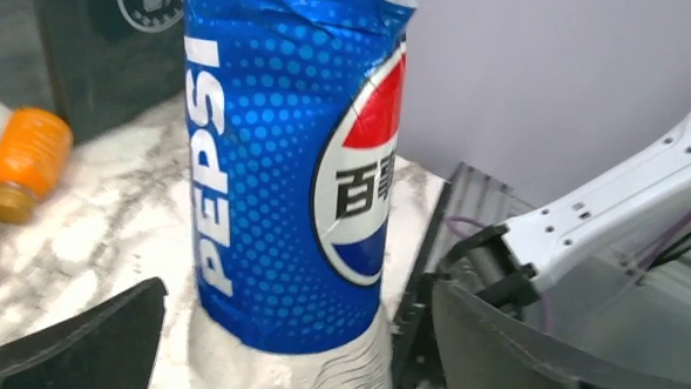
To center the gripper on the bottle located at <29, 156>, go left or right?
Answer: That's left.
Tell me how much farther the gripper must advance to line up with the bottle located at <29, 156>.
Answer: It's 10.7 inches.
